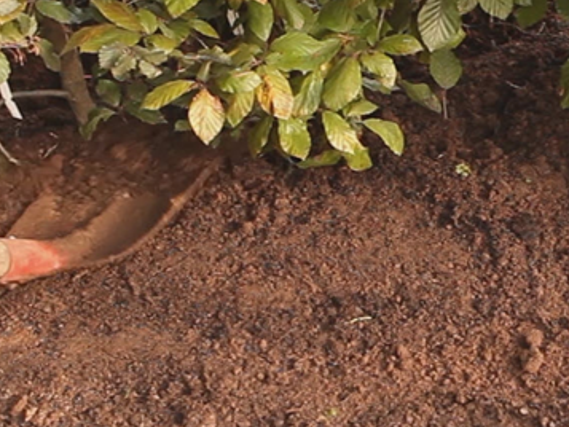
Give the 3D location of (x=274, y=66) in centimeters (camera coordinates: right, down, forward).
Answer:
(-2, -26, 260)

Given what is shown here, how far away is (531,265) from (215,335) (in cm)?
65

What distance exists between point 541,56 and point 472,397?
1.09m

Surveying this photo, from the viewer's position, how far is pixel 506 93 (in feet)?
10.9

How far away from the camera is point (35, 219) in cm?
324

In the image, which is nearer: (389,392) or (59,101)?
(389,392)

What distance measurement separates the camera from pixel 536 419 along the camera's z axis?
2.55 meters

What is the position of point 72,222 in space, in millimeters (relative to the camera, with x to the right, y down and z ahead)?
(-450, 19, 3218)

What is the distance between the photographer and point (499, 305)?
283 cm

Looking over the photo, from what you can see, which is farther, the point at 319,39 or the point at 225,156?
the point at 225,156

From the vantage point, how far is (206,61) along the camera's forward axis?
8.65 feet

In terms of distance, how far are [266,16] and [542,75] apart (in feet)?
3.05

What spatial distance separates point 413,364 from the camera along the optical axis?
2733 mm

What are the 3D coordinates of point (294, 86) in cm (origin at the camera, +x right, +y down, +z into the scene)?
(2, -24, 272)

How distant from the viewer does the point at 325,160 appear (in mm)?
3012

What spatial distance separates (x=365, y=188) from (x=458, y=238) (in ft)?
0.86

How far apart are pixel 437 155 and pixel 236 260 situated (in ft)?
1.68

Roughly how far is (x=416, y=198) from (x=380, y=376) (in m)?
0.54

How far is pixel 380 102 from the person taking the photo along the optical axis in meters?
3.29

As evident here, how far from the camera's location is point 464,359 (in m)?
2.73
